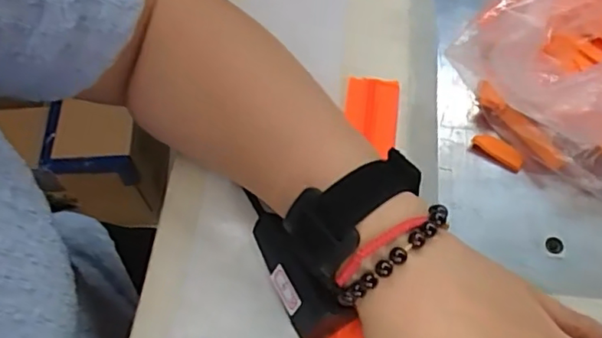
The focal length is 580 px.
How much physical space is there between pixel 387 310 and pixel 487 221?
4.80 inches

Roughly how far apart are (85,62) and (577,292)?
30.4 centimetres

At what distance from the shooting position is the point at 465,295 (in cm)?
25.7

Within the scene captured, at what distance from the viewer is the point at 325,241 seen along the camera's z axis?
26.4 centimetres

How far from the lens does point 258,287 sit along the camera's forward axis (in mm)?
341

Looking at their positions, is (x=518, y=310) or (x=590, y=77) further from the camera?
(x=590, y=77)

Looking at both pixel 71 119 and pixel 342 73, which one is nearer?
pixel 342 73

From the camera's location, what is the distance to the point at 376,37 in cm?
42.1

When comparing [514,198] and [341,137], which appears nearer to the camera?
[341,137]

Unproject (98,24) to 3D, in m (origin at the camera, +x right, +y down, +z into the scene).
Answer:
(-0.111, -0.080, 0.317)

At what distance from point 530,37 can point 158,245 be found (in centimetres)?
25.2

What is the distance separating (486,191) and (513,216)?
0.072ft

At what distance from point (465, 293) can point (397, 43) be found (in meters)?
0.22

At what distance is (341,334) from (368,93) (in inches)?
6.52

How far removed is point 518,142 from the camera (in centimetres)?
36.1

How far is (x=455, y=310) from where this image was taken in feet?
0.84

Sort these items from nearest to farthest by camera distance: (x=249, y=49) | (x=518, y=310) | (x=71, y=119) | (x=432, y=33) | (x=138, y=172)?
(x=518, y=310) < (x=249, y=49) < (x=432, y=33) < (x=71, y=119) < (x=138, y=172)

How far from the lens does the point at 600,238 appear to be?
33.6cm

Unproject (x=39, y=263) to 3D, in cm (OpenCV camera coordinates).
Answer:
(-13.5, 4.9, 29.9)

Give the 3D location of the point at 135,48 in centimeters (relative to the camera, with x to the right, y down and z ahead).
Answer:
(-10.3, -7.5, 35.8)

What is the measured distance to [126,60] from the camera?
363 millimetres

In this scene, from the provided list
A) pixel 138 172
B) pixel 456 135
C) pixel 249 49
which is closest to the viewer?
pixel 249 49

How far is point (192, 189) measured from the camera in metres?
0.37
